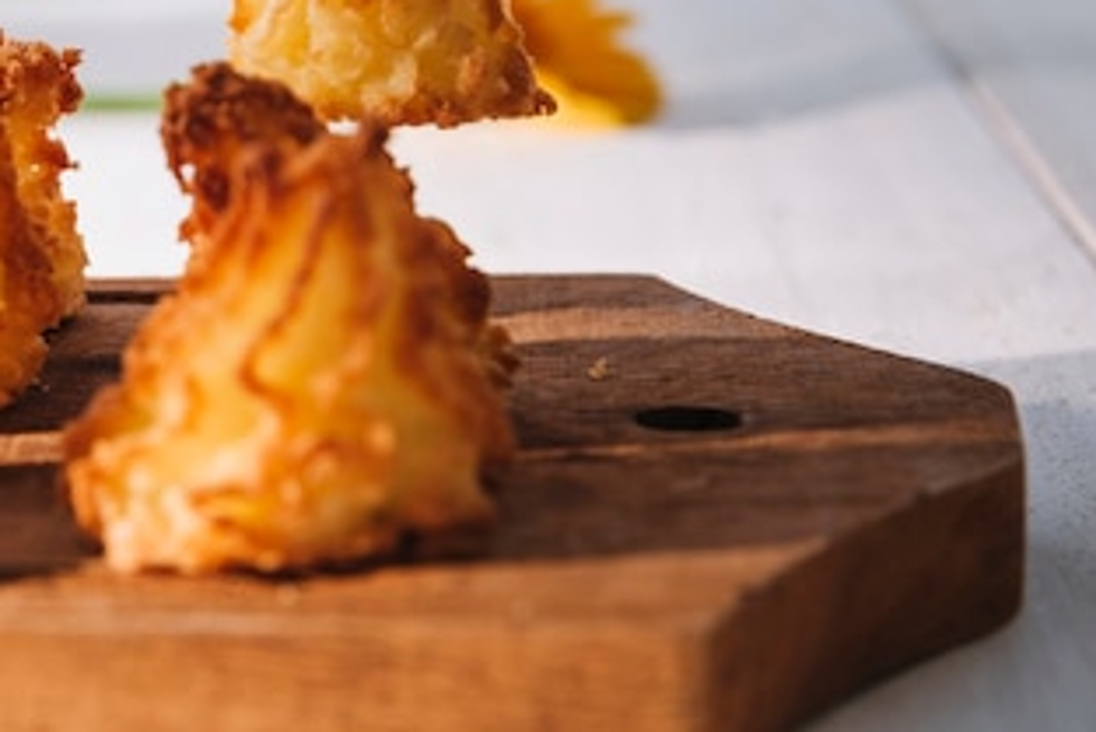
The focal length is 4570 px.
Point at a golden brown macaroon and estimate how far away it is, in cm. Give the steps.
Pixel: (299, 373)
Edges: (222, 569), (383, 131)
Span in the image = √((383 - 222)² + (569 - 131)²) = 467 px
Physical span ≈ 4.7 cm
Depth = focal length × physical span / span in the image = 4570 × 4.7 / 467 = 46.0 cm
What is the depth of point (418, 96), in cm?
53.5
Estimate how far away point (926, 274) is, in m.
0.627
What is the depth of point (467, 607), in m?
0.447
